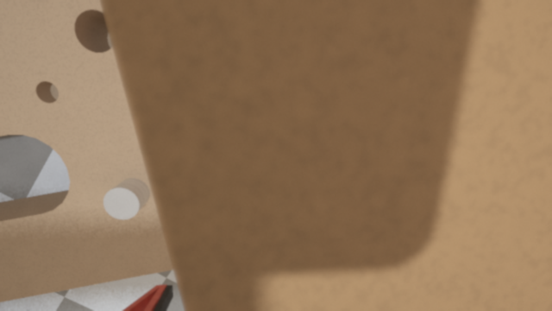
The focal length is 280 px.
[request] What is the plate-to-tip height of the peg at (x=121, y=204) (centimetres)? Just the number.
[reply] 1.3
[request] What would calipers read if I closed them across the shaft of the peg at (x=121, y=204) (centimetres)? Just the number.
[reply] 1.5
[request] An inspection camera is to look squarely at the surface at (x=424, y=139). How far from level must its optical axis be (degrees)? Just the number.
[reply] 90
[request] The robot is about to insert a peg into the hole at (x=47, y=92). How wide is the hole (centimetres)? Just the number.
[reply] 0.9
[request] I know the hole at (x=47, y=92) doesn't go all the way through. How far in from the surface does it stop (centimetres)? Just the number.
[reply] 0.9
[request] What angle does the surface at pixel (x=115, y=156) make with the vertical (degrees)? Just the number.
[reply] 90
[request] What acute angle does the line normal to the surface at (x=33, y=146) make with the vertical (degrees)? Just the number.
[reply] 0
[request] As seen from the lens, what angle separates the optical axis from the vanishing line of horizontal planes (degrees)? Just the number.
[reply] 75
